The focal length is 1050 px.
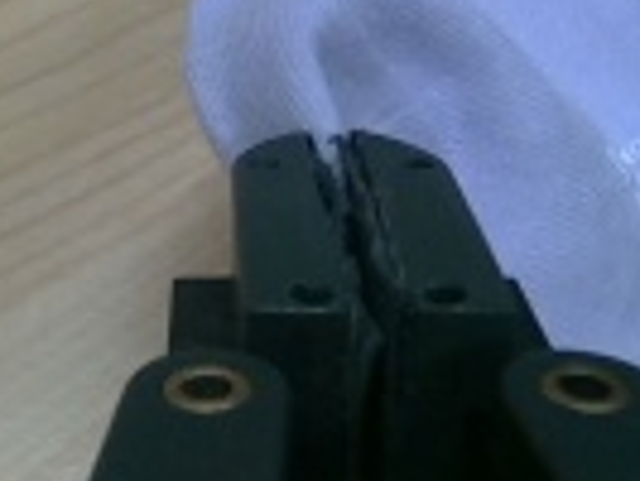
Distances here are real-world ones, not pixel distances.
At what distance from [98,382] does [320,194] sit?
85 millimetres

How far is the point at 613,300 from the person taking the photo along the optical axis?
0.153 meters

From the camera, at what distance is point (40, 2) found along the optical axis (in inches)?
7.73

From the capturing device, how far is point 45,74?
0.621 ft

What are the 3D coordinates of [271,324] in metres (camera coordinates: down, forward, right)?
(0.006, 0.078, -0.004)

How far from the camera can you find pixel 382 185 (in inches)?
3.72

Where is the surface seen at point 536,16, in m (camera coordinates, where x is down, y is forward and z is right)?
(-0.035, 0.165, 0.034)

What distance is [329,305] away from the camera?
0.080m

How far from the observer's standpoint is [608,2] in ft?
0.559

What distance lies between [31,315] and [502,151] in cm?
8.0

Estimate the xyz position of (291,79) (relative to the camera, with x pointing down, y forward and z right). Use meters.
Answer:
(-0.017, 0.107, -0.003)

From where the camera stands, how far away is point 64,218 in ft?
0.584

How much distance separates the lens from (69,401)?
6.48 inches

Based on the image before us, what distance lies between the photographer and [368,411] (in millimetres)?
85
